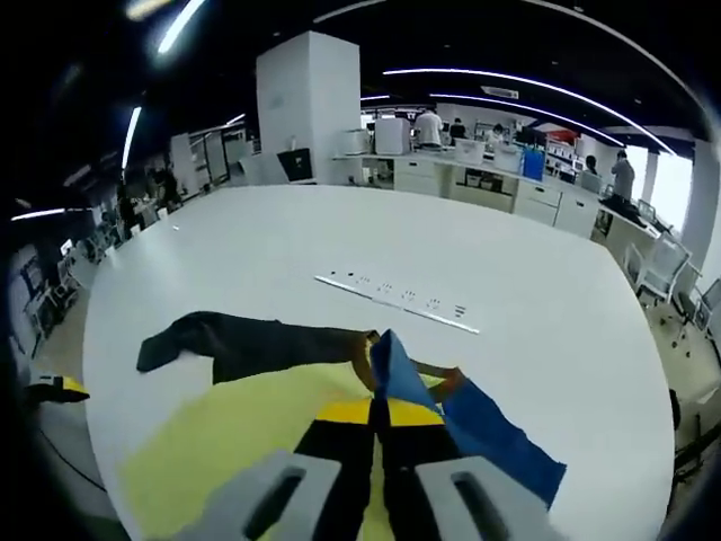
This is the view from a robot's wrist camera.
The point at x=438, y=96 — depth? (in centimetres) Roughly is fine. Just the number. 469
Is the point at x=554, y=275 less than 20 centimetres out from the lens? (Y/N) N
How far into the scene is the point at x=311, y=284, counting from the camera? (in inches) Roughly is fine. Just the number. 16
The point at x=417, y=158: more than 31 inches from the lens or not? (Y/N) Y
